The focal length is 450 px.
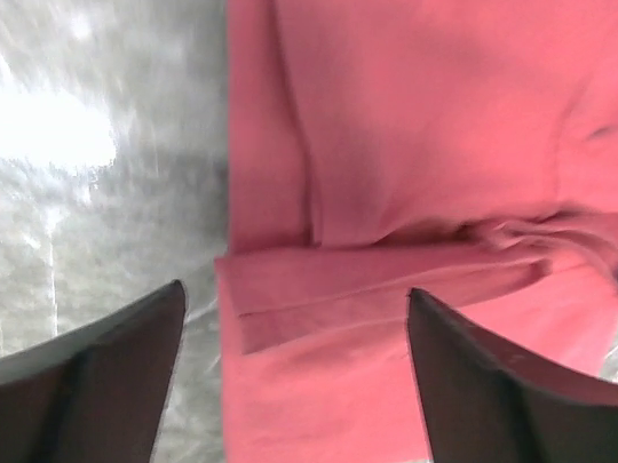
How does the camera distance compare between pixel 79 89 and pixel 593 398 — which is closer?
pixel 593 398

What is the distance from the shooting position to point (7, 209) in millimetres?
176

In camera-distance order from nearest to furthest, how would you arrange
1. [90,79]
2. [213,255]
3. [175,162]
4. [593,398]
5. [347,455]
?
[593,398] → [90,79] → [175,162] → [213,255] → [347,455]

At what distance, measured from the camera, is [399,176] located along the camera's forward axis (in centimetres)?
18.9

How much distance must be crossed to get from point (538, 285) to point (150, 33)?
19.6 cm

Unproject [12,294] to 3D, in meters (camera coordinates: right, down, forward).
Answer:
(-0.128, 0.027, 0.192)

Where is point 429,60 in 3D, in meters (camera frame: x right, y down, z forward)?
(0.049, -0.070, 0.182)

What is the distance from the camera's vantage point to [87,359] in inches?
3.40

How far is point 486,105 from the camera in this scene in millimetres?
191

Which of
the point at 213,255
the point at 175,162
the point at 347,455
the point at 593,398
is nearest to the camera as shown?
the point at 593,398

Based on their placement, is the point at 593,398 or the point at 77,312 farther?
the point at 77,312

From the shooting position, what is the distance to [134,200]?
0.19m

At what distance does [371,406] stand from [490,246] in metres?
0.12

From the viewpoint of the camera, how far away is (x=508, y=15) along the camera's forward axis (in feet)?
0.60

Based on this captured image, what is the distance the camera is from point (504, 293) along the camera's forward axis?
0.20 meters

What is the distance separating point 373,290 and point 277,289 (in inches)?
1.64

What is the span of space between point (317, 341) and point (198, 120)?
118 mm

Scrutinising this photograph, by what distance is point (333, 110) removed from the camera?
0.18 metres

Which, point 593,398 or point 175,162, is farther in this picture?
point 175,162

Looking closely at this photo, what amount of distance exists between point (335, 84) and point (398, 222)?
0.06m

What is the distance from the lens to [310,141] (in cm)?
18.1

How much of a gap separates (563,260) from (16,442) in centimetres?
21.6

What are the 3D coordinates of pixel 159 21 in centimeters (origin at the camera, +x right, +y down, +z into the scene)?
(-5.3, -7.5, 16.0)
